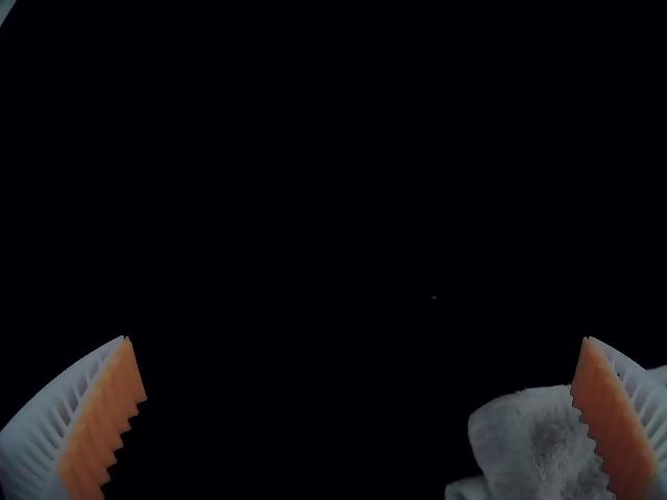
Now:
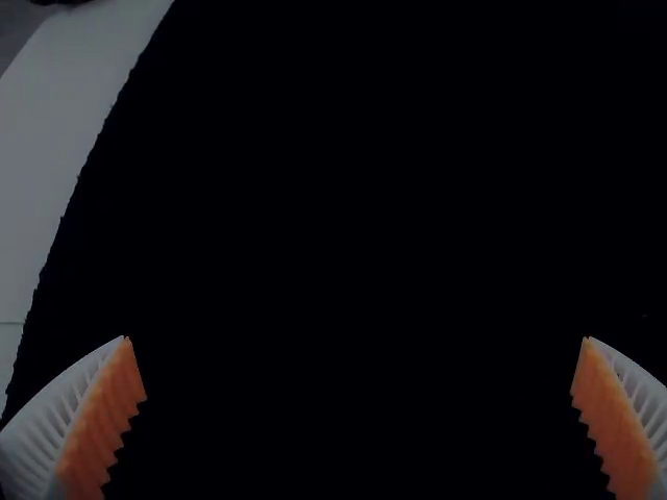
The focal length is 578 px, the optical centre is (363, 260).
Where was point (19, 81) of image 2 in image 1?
out of view
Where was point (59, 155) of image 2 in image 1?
out of view
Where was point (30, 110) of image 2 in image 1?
out of view
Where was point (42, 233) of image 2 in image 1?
out of view
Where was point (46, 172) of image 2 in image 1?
out of view
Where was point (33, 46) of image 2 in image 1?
out of view
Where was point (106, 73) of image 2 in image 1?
out of view
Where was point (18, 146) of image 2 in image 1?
out of view
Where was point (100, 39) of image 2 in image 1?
out of view
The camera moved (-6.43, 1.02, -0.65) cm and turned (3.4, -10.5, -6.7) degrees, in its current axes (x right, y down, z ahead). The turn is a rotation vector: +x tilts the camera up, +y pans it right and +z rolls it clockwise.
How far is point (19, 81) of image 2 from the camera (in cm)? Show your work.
In image 1: out of view, so can't triangulate
Depth by eye ≈ 45.8 cm
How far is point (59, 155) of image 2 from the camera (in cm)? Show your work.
In image 1: out of view, so can't triangulate
Depth by eye ≈ 37.1 cm
